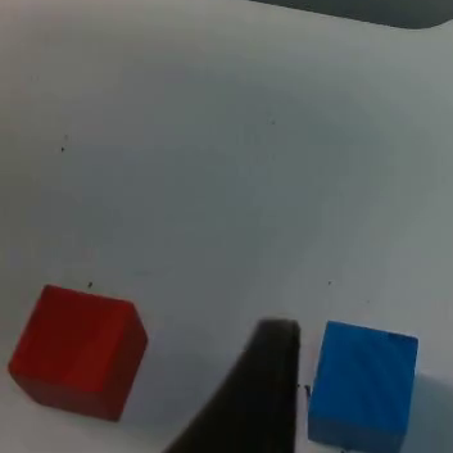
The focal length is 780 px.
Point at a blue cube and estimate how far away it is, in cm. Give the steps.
Position in the image: (362, 381)
Opposite edges: (314, 380), (411, 398)
Apparent size = sqrt((411 - 314)^2 + (398 - 380)^2) = 99 px
True size: about 4.9 cm
Depth = focal length * true size / apparent size = 780 * 4.9 / 99 = 38.6 cm
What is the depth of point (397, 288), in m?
0.479
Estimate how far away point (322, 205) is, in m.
0.513
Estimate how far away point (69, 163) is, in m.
0.529
